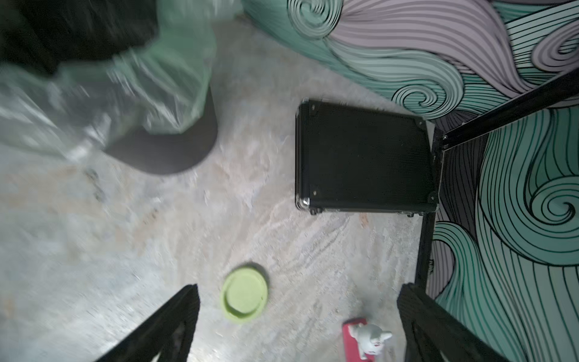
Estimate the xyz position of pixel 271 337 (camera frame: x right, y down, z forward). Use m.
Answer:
(-0.030, 0.258, 0.363)

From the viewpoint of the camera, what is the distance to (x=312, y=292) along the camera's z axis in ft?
1.30

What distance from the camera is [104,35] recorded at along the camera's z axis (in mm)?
293

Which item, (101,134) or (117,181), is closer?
(101,134)

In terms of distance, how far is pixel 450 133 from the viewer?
0.54 m

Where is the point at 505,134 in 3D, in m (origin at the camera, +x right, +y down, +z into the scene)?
(0.455, -0.090, 0.413)

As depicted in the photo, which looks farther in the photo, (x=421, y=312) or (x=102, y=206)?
(x=102, y=206)

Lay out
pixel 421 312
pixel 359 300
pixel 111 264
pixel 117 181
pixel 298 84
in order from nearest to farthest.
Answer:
1. pixel 421 312
2. pixel 111 264
3. pixel 117 181
4. pixel 359 300
5. pixel 298 84

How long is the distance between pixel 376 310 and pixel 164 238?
1.402ft

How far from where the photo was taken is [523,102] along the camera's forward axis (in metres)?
0.40

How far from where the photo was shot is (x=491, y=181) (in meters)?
0.41

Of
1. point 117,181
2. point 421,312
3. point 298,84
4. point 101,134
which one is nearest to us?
point 421,312

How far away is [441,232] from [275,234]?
0.40 metres

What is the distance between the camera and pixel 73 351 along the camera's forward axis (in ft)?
1.00

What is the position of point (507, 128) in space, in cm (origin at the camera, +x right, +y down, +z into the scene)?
(45.9, -10.3, 41.2)

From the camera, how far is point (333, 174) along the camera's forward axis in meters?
0.39

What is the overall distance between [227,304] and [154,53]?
354 mm

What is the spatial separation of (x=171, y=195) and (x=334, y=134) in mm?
328

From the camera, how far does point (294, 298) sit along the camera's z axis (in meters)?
0.39

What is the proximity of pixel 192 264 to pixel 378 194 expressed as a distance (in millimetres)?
367

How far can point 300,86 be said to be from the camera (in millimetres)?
493

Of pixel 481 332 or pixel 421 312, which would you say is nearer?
pixel 421 312

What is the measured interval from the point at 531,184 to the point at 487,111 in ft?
0.67
